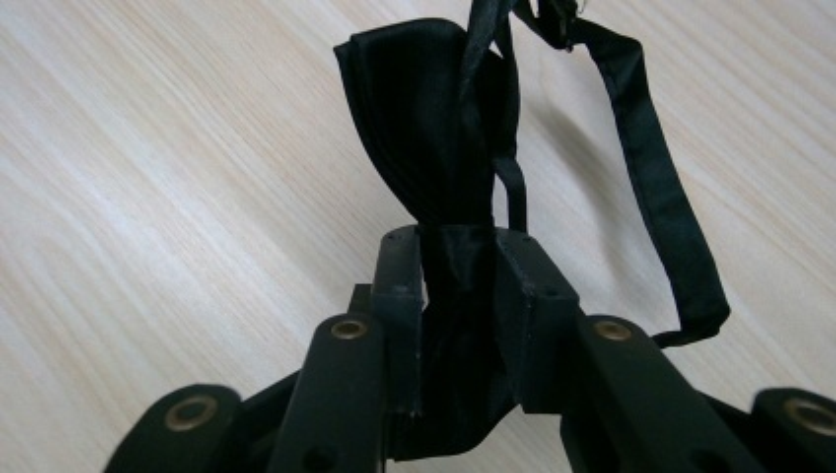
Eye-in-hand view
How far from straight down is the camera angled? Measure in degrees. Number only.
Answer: 9
